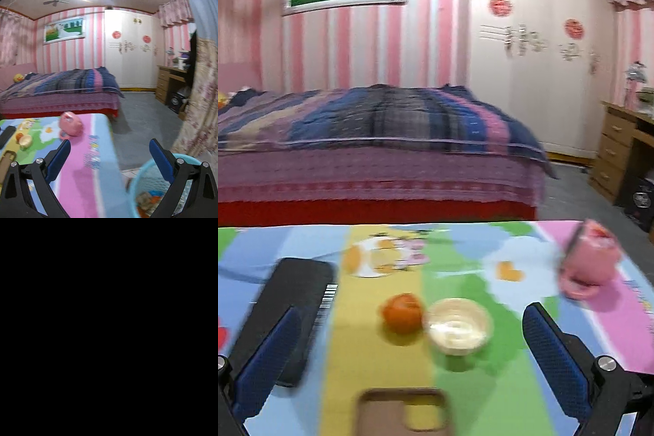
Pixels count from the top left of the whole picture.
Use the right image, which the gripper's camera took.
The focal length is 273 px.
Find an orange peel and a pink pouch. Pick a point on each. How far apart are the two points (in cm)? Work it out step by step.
Orange peel: at (403, 312), depth ≈ 24.8 cm
Pink pouch: at (589, 259), depth ≈ 27.2 cm
Gap in the image plane ≈ 22.4 cm
Depth gap = 27.2 - 24.8 = 2.4 cm
Straight-line distance = √(gap in the image plane² + depth gap²) = √(22.4² + 2.4²) = 22.5 cm
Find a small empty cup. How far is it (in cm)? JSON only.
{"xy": [459, 325], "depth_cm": 25.0}
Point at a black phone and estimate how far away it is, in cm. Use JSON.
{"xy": [305, 303], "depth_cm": 25.9}
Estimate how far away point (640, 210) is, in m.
1.383
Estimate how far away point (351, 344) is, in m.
0.240
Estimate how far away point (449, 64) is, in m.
2.442
